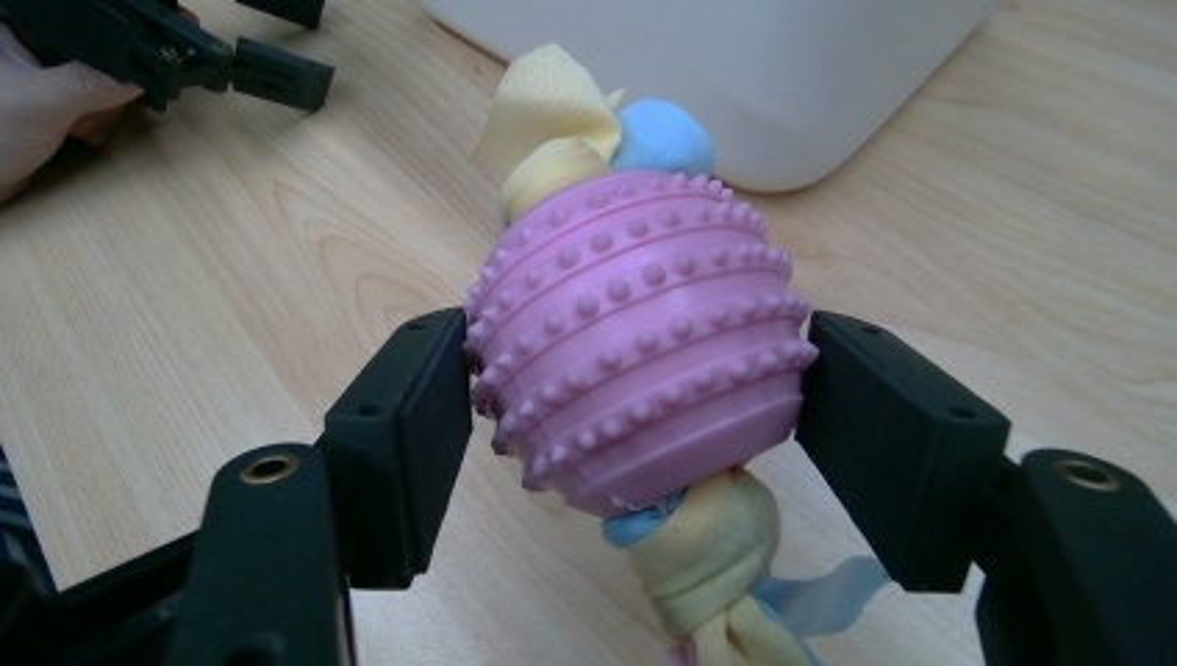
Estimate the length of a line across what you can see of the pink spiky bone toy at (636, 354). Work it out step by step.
Actual size ≈ 5.4 cm
Endpoints: (467, 353), (814, 357)
Size in pixels = √((814 − 467)² + (357 − 353)²) = 347 px
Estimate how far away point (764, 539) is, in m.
0.087
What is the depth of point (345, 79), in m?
0.303
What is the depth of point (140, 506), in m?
0.203
